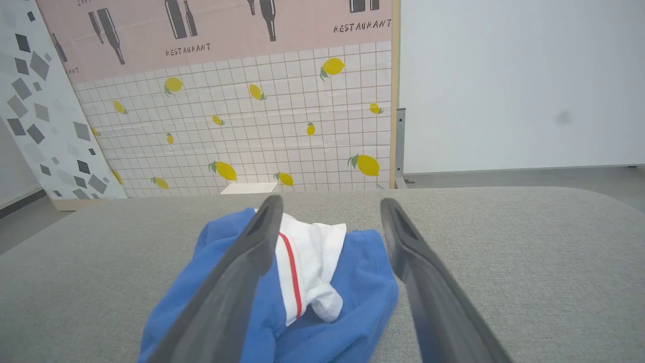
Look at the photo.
Can you see whether pixel 387,172 or pixel 67,250 is farther from the camera? Answer in a sentence. That's pixel 387,172.
Can you see whether pixel 68,35 or pixel 139,262 is farther from the camera? Answer in a sentence. That's pixel 68,35.
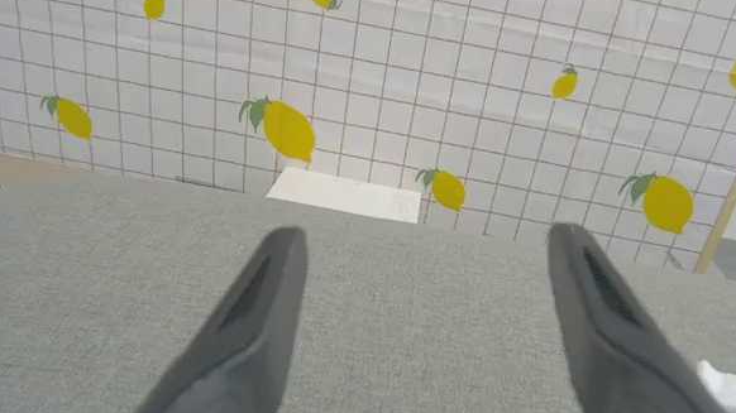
Can you see whether pixel 119,244 or pixel 275,23 is farther from the camera? Answer in a sentence. That's pixel 275,23.
Can you see whether pixel 342,76 or pixel 340,216 is farther from the camera? Answer in a sentence. That's pixel 342,76.
